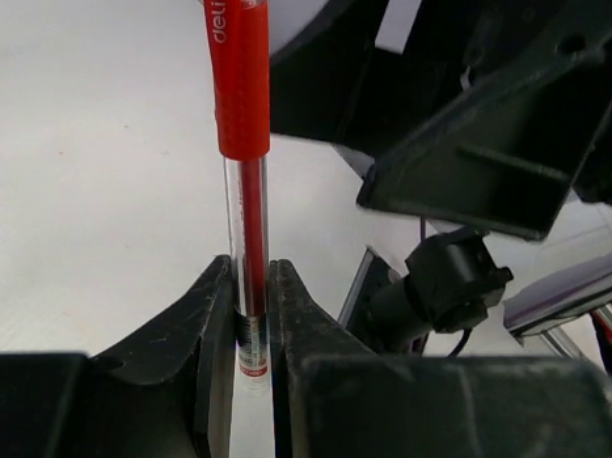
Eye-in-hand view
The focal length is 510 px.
Length of the straight line joining point [587, 263] and point [586, 257], in centimetres? Answer in a sentence.
Point [587, 263] and point [586, 257] are 35.8 cm apart.
Depth to point [586, 257], please. In centimetres, please. Answer in a sentence.
Measured from the camera, point [586, 257] is 47.0 cm away.
Give me the direct distance from point [163, 326] to point [281, 21]. In centimetres, please. Answer in a sentence.
As the crow flies, point [163, 326] to point [281, 21] is 71.9 cm.
Give me the depth of point [566, 319]. In centimetres, please. Answer in a sentence.
Measured from the camera, point [566, 319] is 81.6 cm away.
how far between point [566, 319] and point [341, 297]
In centimetres, please. Answer in a sentence.
The estimated distance from point [341, 297] to point [566, 319] is 44.8 cm.
camera to point [281, 21] distance pls
In centimetres, please. Answer in a sentence.
Point [281, 21] has a depth from the camera of 73.6 cm.
